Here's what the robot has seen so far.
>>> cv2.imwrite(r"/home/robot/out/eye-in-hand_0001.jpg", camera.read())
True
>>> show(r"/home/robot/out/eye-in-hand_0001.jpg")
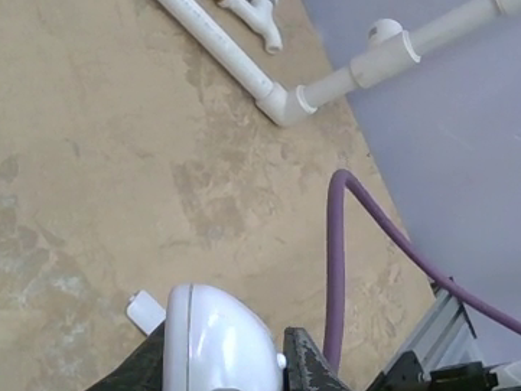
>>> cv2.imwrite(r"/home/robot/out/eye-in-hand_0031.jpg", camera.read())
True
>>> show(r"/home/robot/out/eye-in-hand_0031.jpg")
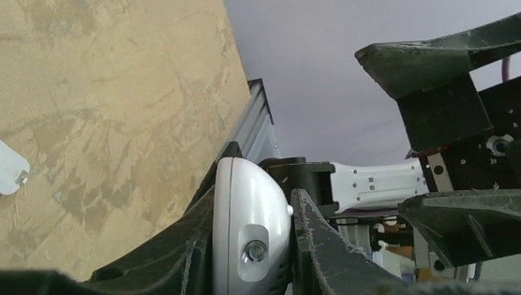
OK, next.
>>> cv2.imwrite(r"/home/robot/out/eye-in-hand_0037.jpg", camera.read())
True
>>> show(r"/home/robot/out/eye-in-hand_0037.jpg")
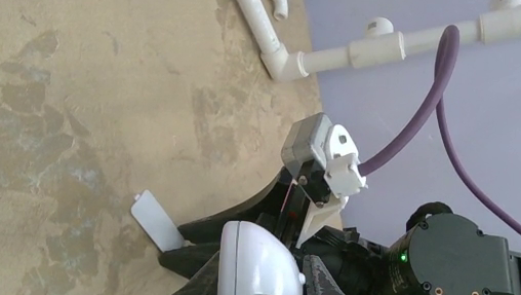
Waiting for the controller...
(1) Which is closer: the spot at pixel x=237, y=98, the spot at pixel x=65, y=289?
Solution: The spot at pixel x=65, y=289
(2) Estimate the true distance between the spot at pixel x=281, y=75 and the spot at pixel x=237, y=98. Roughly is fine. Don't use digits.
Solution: One hundred one millimetres
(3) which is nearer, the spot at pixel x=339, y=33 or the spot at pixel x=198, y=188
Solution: The spot at pixel x=198, y=188
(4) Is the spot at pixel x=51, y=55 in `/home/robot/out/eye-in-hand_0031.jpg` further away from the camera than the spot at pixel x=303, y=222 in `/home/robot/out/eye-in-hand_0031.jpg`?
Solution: Yes
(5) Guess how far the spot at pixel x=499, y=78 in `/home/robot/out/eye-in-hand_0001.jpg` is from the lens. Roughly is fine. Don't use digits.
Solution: Eight hundred ten millimetres
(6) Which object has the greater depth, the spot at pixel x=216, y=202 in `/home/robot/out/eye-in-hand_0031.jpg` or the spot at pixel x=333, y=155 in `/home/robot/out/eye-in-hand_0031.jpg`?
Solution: The spot at pixel x=333, y=155 in `/home/robot/out/eye-in-hand_0031.jpg`
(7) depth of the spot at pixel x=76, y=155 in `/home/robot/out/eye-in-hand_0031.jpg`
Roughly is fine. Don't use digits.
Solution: Three hundred nineteen millimetres
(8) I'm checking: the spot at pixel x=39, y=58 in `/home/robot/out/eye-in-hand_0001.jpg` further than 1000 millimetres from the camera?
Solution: No
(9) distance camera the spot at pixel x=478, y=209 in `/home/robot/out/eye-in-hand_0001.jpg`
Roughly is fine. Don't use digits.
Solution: Eight hundred sixty-five millimetres
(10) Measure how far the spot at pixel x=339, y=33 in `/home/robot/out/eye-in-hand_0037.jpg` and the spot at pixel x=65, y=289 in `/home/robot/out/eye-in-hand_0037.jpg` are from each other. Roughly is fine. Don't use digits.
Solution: Six hundred fifty-seven millimetres
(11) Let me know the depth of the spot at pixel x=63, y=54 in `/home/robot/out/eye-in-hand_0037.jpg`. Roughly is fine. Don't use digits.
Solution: Three hundred twelve millimetres
